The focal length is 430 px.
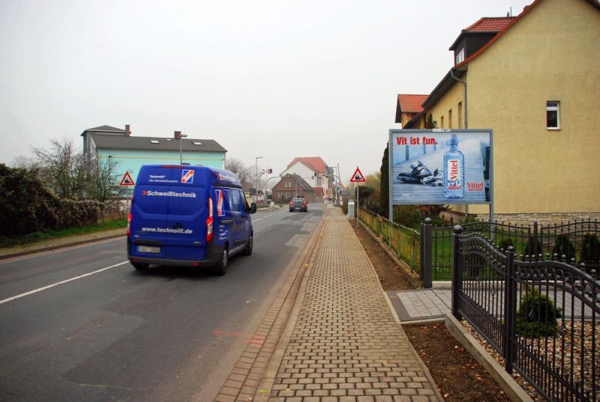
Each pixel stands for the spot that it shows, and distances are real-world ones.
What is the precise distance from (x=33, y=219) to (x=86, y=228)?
3750mm

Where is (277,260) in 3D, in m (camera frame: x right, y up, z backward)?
(-0.63, -1.72, -12.20)

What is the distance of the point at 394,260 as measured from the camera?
36.6ft

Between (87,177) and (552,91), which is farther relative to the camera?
(87,177)

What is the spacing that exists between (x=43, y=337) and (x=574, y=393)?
5.38m

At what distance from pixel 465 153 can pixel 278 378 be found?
30.9 ft

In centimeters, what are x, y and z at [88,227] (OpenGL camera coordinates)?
(-991, -123, -1998)

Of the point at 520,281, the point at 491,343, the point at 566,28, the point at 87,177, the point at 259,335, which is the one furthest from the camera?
the point at 87,177

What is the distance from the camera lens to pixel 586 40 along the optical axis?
67.2 ft

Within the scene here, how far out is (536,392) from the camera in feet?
11.4

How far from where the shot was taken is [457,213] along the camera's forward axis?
21969mm

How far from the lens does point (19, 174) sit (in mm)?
14711

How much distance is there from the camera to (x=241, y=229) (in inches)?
457

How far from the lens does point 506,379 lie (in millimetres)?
3596

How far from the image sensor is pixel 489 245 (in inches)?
177

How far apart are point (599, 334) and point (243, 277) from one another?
22.3 ft

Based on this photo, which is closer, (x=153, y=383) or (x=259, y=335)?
(x=153, y=383)

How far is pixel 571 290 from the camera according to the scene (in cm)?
288

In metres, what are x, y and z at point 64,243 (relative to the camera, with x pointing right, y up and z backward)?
(-8.34, -1.52, -15.11)

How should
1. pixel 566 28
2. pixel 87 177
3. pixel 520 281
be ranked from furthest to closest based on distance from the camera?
pixel 87 177 → pixel 566 28 → pixel 520 281

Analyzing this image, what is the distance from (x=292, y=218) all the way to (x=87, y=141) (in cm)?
5435

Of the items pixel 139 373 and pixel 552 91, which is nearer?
pixel 139 373

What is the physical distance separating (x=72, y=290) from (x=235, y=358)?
4510 mm
